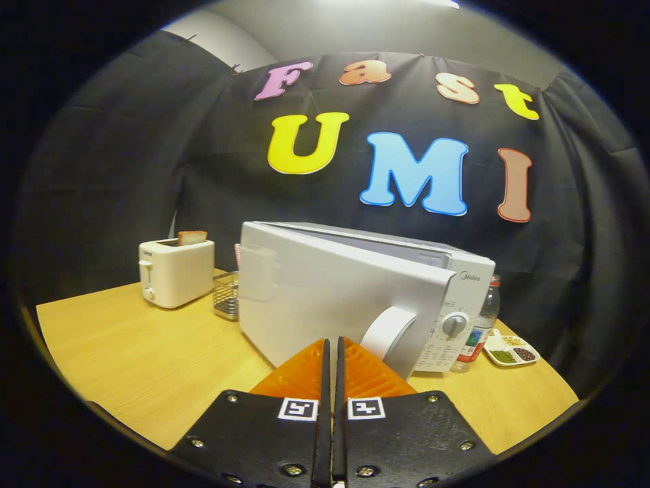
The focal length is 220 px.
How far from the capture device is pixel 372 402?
0.198ft

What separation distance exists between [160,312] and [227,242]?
433mm

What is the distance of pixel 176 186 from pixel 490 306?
1.14m

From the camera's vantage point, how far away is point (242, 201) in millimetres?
754

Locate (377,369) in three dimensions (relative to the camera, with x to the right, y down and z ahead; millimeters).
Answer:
(26, 74, 95)

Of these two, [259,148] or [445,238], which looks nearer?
[445,238]

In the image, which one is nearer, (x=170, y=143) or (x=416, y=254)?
(x=416, y=254)

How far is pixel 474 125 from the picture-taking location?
1.673ft

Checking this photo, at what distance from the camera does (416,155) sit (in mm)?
585

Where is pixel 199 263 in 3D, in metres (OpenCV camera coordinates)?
(-0.310, 0.051, 0.484)

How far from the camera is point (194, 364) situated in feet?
0.82

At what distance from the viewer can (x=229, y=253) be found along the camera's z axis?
77.2cm

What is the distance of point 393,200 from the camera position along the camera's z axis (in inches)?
24.21

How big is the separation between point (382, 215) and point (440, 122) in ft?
1.41

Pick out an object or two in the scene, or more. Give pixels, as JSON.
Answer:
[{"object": "microwave door", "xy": [338, 298]}]

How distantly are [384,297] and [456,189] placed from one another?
0.58 meters

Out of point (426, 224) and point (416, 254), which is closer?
point (416, 254)

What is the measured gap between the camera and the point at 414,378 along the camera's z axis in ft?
0.91
